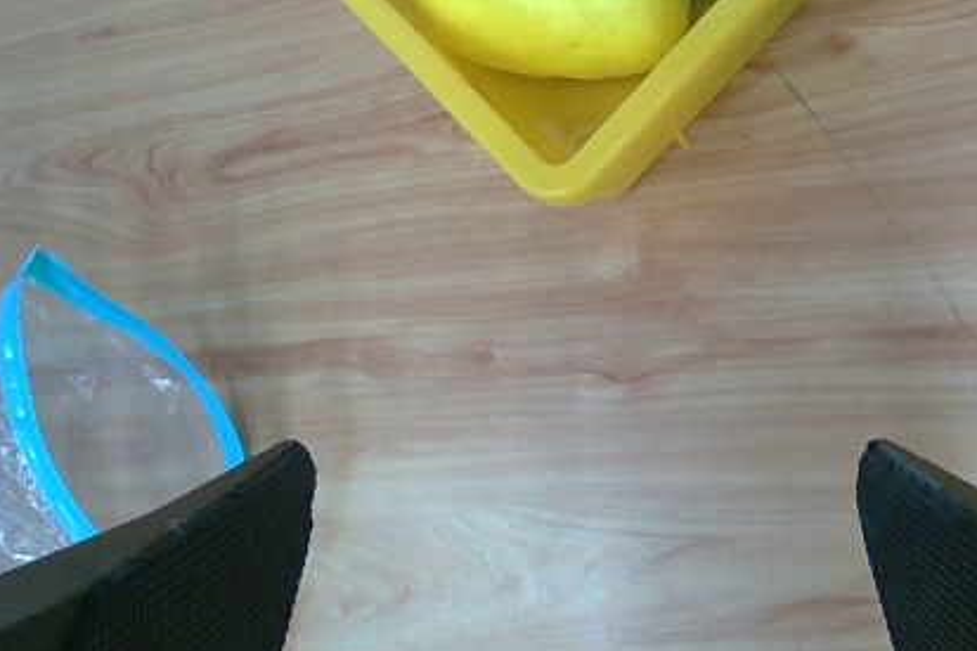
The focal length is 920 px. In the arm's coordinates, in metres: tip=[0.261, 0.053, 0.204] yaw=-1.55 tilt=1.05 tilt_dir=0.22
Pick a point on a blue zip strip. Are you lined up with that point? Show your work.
Blue zip strip: pixel (43, 268)
Going straight down, the gripper lands at: (769, 465)
Gap right in the image ≈ -0.258 m
Gap up in the image ≈ 0.073 m
Image right, in the arm's axes = (cos(yaw), sin(yaw)) = (cos(-1.55), sin(-1.55)) = (0.021, -1.000)
Image up, in the arm's axes = (-sin(yaw), cos(yaw)) = (1.000, 0.021)
Move = gap right × image right + gap up × image up = -0.258 × (0.021, -1.000) + 0.073 × (1.000, 0.021) = (0.068, 0.260) m
Target = tip + move = (0.261, 0.053) + (0.068, 0.260) = (0.329, 0.313) m
Length of the move = √(0.068² + 0.260²) = 0.269 m
Lined up (within 0.02 m)? 0.269 ≥ 0.02, so no
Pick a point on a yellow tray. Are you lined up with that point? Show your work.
Yellow tray: pixel (516, 119)
Going straight down, the gripper lands at: (769, 465)
Gap right in the image ≈ -0.080 m
Gap up in the image ≈ 0.124 m
Image right, in the arm's axes = (cos(yaw), sin(yaw)) = (cos(-1.55), sin(-1.55)) = (0.021, -1.000)
Image up, in the arm's axes = (-sin(yaw), cos(yaw)) = (1.000, 0.021)
Move = gap right × image right + gap up × image up = -0.080 × (0.021, -1.000) + 0.124 × (1.000, 0.021) = (0.122, 0.083) m
Target = tip + move = (0.261, 0.053) + (0.122, 0.083) = (0.383, 0.136) m
Length of the move = √(0.122² + 0.083²) = 0.148 m
Lined up (within 0.02 m)? 0.148 ≥ 0.02, so no
